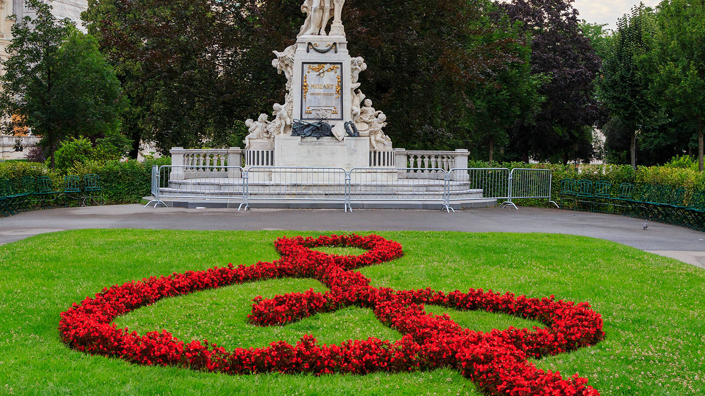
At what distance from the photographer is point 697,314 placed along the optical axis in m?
7.58

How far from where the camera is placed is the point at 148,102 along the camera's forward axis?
4087 centimetres

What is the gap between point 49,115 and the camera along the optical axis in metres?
26.7

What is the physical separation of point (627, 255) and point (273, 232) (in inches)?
244

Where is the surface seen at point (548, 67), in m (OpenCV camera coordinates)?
(11.20, -7.44, 41.97)

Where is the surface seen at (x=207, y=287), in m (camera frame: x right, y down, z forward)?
(-1.80, 1.12, 8.87)

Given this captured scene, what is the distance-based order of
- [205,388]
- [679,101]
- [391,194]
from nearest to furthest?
[205,388]
[391,194]
[679,101]

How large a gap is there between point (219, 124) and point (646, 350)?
2851cm

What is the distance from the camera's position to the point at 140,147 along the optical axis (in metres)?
46.8

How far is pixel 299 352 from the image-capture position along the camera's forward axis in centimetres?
573

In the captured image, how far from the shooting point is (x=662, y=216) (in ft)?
62.3

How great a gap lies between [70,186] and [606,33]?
52632 millimetres

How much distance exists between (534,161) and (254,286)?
42.6 metres

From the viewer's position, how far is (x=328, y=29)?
2693cm

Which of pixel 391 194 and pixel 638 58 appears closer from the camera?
pixel 391 194

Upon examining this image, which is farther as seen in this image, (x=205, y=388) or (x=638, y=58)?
(x=638, y=58)

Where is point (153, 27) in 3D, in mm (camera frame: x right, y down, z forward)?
(-8475, -7246, 30494)

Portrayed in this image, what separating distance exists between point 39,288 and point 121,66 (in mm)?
33905

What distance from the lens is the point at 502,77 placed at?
127ft

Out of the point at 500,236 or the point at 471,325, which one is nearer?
the point at 471,325

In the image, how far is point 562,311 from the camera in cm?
729

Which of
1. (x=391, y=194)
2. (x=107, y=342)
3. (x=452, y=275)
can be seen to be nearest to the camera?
(x=107, y=342)

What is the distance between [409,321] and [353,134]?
17146 millimetres
